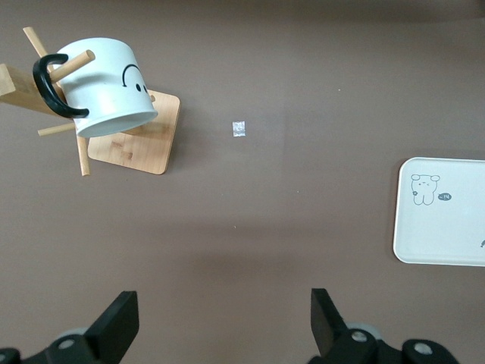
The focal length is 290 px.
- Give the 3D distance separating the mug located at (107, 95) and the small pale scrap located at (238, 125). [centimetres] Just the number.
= 31.6
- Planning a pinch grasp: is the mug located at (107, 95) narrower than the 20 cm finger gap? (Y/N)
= Y
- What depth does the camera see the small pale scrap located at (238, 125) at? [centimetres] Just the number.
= 59.4
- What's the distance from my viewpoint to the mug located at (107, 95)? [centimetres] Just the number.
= 30.7
